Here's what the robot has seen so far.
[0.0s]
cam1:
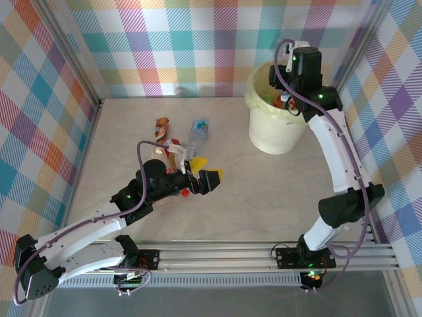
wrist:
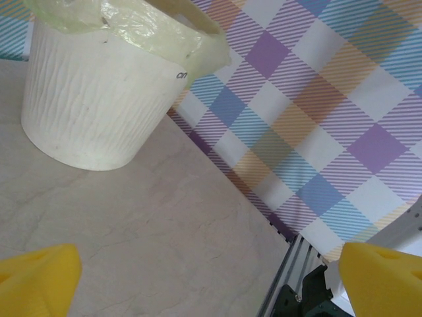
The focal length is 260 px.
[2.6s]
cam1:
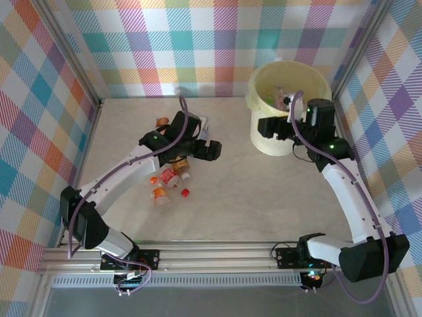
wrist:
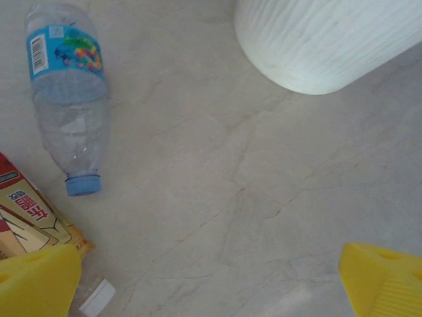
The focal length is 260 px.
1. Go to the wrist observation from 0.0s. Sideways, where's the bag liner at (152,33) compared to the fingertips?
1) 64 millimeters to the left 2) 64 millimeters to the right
1)
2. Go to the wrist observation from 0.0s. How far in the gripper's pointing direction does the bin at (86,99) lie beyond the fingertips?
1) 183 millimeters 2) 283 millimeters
2)
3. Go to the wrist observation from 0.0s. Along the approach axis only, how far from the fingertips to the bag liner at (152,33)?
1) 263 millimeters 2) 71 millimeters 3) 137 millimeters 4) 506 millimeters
1)
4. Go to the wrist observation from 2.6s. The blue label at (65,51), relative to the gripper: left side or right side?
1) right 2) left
2)
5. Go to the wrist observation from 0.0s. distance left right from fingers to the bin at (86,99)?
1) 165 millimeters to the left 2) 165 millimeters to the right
1)
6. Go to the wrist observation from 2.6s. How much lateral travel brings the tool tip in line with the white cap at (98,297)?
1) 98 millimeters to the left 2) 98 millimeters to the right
1)
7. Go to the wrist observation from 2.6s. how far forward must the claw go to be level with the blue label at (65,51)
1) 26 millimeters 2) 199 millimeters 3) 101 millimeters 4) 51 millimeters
2)
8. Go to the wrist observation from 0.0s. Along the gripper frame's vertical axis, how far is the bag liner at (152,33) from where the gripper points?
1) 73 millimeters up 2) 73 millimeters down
1)
